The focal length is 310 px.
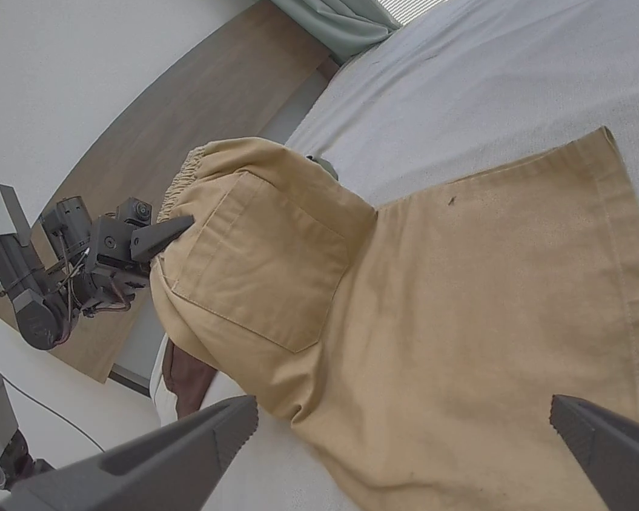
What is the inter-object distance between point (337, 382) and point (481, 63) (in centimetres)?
44.5

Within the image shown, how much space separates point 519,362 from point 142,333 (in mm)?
1003

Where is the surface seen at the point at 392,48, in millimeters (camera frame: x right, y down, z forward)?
(193, -627, 823)

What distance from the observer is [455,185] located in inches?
10.13

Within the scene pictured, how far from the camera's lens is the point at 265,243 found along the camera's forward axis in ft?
0.930

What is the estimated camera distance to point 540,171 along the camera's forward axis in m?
0.187

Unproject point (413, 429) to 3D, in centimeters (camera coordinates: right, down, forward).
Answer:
(5.4, 11.0, 17.6)

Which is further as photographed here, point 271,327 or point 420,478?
point 271,327

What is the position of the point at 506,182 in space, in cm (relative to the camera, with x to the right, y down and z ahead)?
(14.4, -5.8, 21.3)

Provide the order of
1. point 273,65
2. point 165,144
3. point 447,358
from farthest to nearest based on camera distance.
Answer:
1. point 273,65
2. point 165,144
3. point 447,358

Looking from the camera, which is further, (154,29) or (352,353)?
(154,29)

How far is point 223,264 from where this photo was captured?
0.262 m

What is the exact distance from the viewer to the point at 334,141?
63.1cm

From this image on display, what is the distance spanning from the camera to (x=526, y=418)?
124 mm

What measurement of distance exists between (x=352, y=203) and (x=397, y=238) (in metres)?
0.059

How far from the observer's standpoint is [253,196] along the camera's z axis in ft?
0.916

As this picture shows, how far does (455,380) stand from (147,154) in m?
1.050

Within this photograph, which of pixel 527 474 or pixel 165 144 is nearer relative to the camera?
pixel 527 474

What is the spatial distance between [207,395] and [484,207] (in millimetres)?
455

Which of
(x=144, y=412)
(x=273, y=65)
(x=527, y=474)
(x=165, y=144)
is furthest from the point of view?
(x=273, y=65)

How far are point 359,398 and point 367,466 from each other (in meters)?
0.052

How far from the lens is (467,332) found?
0.593 feet

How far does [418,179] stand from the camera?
0.315 metres
